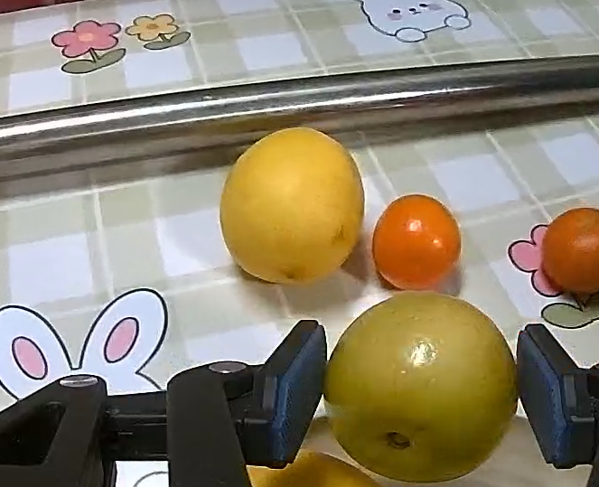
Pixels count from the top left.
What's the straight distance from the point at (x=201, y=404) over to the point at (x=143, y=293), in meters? around 0.17m
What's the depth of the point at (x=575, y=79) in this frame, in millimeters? around 335mm
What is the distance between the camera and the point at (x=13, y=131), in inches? around 11in
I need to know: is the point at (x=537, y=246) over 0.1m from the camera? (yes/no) yes
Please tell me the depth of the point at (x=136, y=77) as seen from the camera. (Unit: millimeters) around 348mm
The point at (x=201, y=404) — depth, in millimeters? around 96mm
